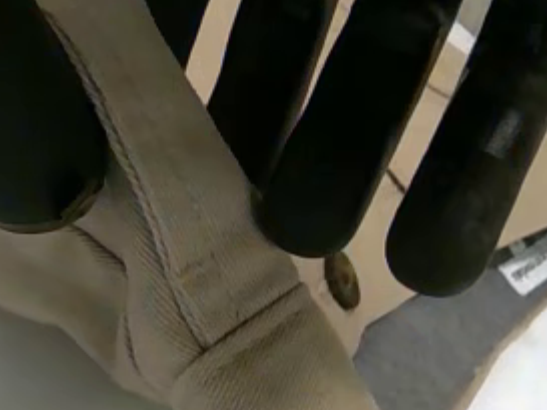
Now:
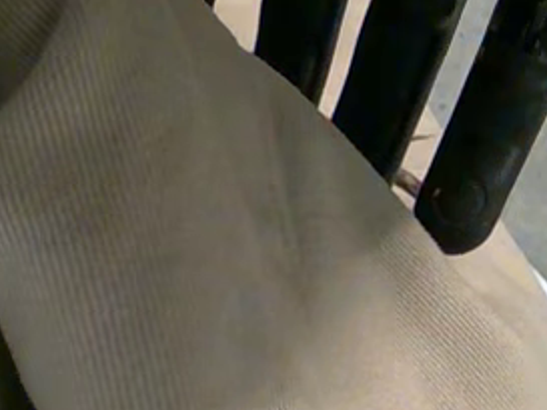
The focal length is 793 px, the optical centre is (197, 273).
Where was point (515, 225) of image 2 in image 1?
out of view
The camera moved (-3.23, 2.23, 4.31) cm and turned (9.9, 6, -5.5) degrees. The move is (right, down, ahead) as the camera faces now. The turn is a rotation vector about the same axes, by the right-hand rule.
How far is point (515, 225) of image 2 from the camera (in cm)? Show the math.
Match in image 1: out of view, so can't triangulate
Depth by eye ≈ 62.7 cm
